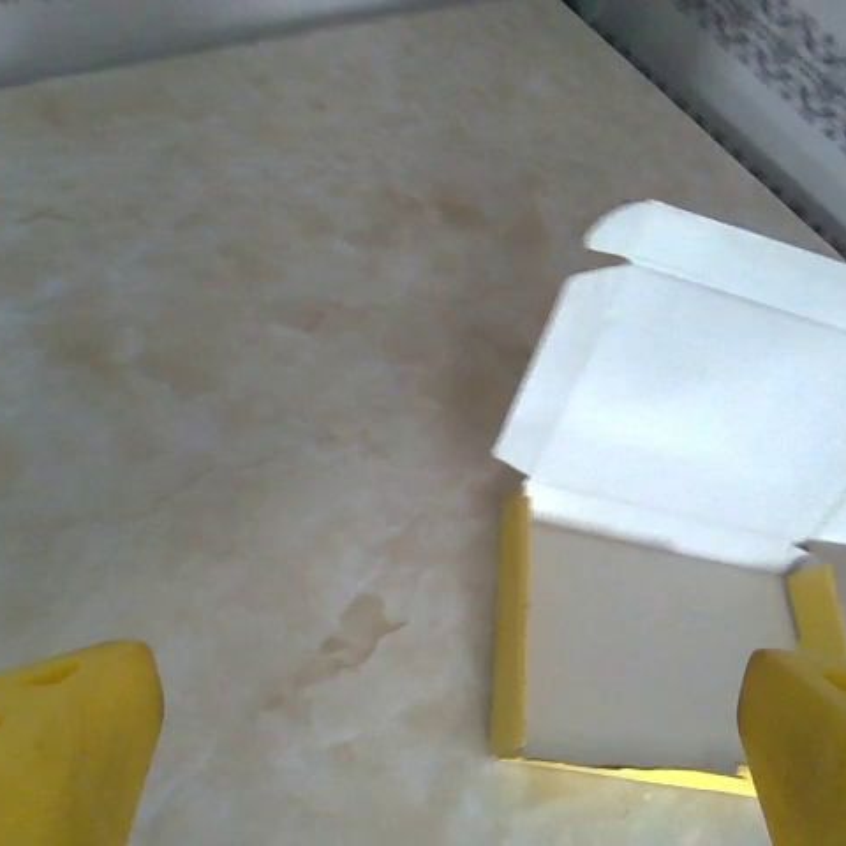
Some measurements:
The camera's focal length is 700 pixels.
**Question:** how far ahead along the gripper direction is the box @ column 651, row 635
Answer in a sentence.
**Answer:** I'd say 0.233 m.

**Question:** Measure the sideways offset of the box @ column 651, row 635 from the jaws. Tell me briefly.
**Answer:** Should be 0.115 m right.

